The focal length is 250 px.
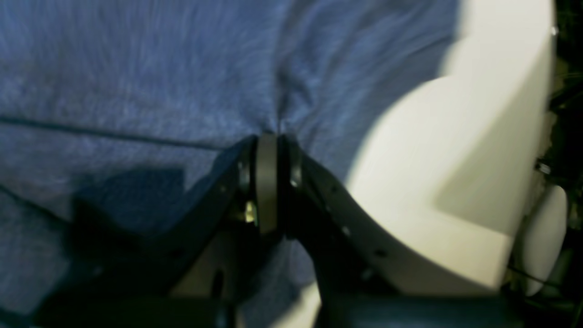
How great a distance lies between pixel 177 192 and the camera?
4.32 inches

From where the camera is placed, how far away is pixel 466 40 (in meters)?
0.209

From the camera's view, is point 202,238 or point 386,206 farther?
point 386,206

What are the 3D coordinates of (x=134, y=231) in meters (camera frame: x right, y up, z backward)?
(-0.066, -0.028, -0.105)

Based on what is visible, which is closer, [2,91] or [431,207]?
[2,91]

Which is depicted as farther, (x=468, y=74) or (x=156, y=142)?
(x=468, y=74)

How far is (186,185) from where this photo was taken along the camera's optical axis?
0.111 meters

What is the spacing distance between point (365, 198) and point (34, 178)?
0.573 feet

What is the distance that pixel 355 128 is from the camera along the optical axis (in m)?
0.154

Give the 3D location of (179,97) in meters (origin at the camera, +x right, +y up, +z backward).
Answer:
(-0.047, 0.028, -0.105)

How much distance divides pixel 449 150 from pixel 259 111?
19.2cm

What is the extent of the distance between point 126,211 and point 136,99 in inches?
1.80

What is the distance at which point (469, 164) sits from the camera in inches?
9.71

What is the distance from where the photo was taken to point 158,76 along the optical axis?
10.0cm

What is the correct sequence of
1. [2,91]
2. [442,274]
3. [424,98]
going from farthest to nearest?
1. [424,98]
2. [2,91]
3. [442,274]

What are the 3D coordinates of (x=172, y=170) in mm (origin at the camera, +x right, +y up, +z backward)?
(-51, -3, -108)

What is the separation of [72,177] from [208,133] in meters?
0.053

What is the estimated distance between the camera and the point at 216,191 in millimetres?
81

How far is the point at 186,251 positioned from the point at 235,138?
6.7 cm

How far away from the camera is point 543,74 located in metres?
0.299

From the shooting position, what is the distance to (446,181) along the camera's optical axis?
0.231 m

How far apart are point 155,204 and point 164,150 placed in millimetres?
24

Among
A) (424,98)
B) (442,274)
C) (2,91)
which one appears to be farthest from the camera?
(424,98)
